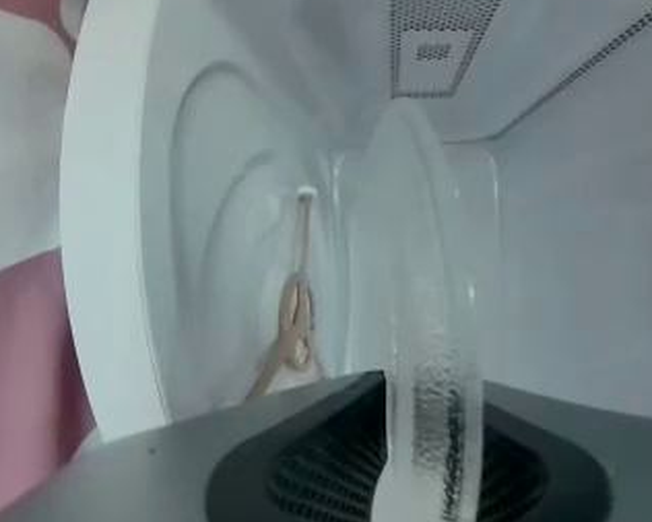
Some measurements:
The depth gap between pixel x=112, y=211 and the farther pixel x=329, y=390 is 24 mm.
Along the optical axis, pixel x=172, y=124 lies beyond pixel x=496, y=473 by 20 mm.
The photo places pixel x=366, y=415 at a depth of 96 mm.
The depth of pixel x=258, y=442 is 73 mm.
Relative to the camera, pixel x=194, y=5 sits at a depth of 77 mm.
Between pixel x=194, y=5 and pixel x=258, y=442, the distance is 122 mm.
